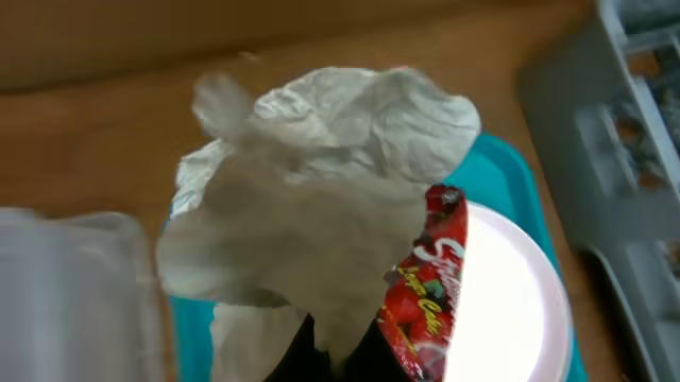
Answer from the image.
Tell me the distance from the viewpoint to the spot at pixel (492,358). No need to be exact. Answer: 27 centimeters
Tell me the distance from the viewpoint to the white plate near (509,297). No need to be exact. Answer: 28 centimeters
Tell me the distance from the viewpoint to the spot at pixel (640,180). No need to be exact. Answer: 22 centimeters
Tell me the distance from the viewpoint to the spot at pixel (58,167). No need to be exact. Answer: 31 centimeters
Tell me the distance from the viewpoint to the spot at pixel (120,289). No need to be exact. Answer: 28 centimeters
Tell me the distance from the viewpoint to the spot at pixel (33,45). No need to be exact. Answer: 26 centimeters
